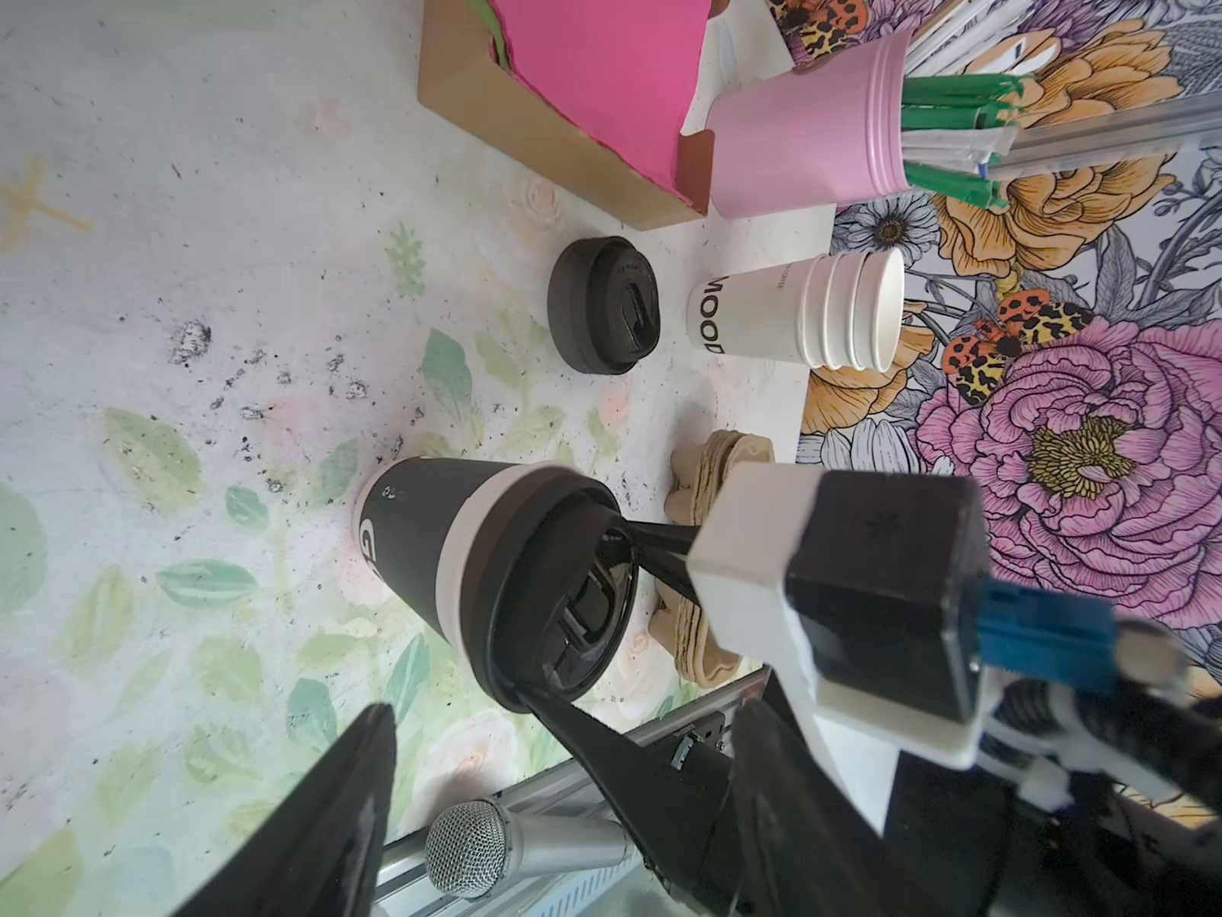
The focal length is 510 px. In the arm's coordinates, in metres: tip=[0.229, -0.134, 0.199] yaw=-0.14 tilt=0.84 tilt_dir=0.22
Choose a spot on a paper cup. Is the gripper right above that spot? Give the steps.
Paper cup: pixel (425, 533)
Going straight down, the gripper lands at: (249, 503)
Error right in the image ≈ 0.042 m
Error up in the image ≈ -0.006 m
Image right, in the arm's axes = (cos(yaw), sin(yaw)) = (cos(-0.14), sin(-0.14)) = (0.990, -0.140)
Image up, in the arm's axes = (-sin(yaw), cos(yaw)) = (0.140, 0.990)
Move = error right * image right + error up * image up = 0.042 * (0.990, -0.140) + (-0.006) * (0.140, 0.990) = (0.041, -0.012) m
Goal = tip + move = (0.229, -0.134) + (0.041, -0.012) = (0.270, -0.146) m
Distance to move = sqrt(0.041^2 + (-0.012)^2) = 0.043 m
Lined up (within 0.02 m)? 0.043 >= 0.02, so no
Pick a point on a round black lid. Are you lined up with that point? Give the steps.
Round black lid: pixel (551, 588)
Going straight down, the gripper lands at: (249, 503)
Error right in the image ≈ 0.053 m
Error up in the image ≈ -0.013 m
Image right, in the arm's axes = (cos(yaw), sin(yaw)) = (cos(-0.14), sin(-0.14)) = (0.990, -0.140)
Image up, in the arm's axes = (-sin(yaw), cos(yaw)) = (0.140, 0.990)
Move = error right * image right + error up * image up = 0.053 * (0.990, -0.140) + (-0.013) * (0.140, 0.990) = (0.051, -0.020) m
Goal = tip + move = (0.229, -0.134) + (0.051, -0.020) = (0.280, -0.154) m
Distance to move = sqrt(0.051^2 + (-0.020)^2) = 0.055 m
Lined up (within 0.02 m)? 0.055 >= 0.02, so no
